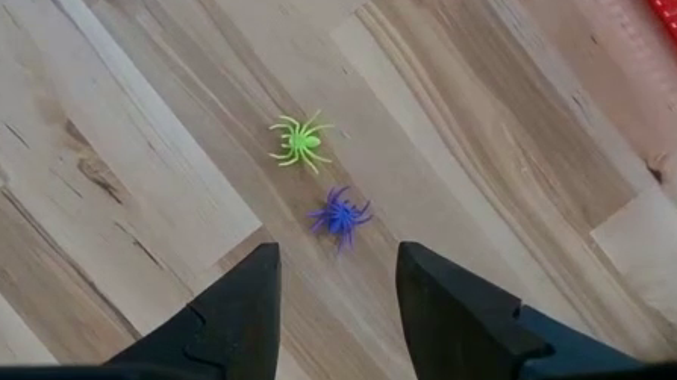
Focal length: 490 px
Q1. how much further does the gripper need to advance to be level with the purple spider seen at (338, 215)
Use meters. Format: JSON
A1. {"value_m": 0.140}

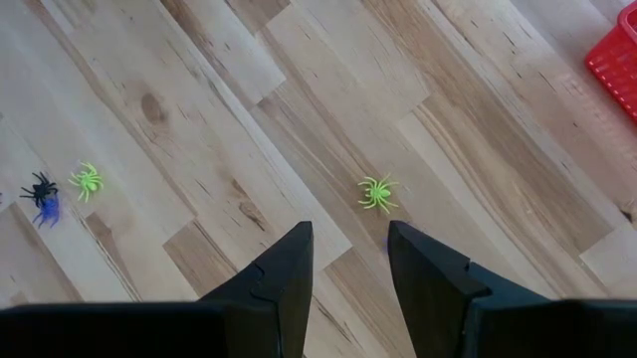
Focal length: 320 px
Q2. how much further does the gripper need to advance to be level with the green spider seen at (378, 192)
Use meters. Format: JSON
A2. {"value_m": 0.148}

